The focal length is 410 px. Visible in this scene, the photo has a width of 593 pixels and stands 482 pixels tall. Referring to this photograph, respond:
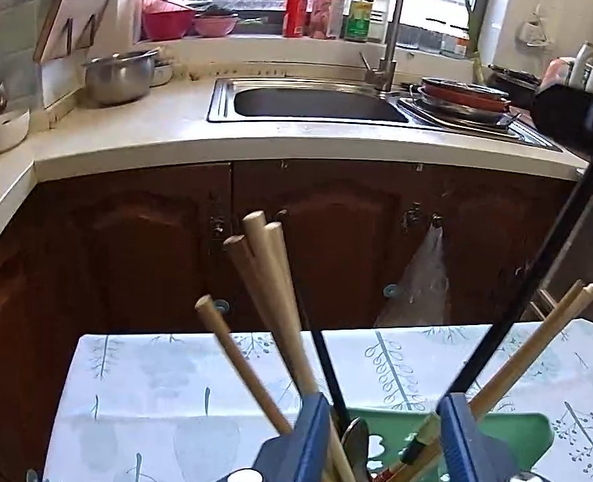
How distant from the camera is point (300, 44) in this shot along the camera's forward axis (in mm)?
1057

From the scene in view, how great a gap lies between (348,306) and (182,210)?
396 mm

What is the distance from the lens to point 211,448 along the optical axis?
0.29 m

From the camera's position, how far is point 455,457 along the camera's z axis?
0.08m

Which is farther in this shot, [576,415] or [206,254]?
[206,254]

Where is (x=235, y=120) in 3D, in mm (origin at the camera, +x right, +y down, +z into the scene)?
(-111, -208, 682)

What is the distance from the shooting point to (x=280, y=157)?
638 millimetres

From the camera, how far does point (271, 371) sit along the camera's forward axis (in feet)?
1.20

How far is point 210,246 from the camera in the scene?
0.70 meters

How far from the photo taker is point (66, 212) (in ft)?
2.02

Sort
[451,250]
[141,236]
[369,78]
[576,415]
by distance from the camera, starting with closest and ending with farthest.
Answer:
[576,415], [141,236], [451,250], [369,78]

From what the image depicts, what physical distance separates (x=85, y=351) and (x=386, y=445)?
1.064 ft

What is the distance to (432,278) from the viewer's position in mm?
792

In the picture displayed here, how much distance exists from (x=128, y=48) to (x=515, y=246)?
109.4cm

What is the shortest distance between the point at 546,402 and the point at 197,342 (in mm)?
364

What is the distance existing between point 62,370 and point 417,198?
0.71 m

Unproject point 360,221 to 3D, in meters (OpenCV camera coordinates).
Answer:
(0.114, -0.036, 0.730)

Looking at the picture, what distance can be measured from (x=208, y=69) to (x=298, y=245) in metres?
0.63

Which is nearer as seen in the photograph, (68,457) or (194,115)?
(68,457)

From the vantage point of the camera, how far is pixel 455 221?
76.3cm

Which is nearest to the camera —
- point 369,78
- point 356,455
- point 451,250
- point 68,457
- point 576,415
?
point 356,455

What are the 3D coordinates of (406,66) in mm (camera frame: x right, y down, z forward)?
(304, -536, 1112)

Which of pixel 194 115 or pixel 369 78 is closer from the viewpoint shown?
pixel 194 115
